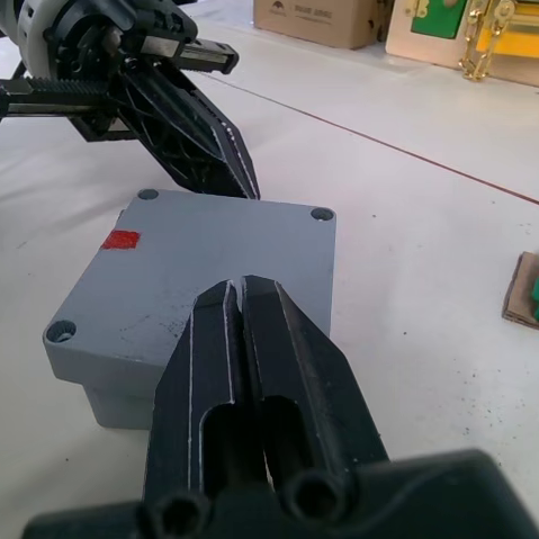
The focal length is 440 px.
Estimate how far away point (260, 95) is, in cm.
35.6
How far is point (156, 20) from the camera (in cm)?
16.2
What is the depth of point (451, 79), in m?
0.418
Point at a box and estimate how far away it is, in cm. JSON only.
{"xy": [349, 24], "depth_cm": 45.8}
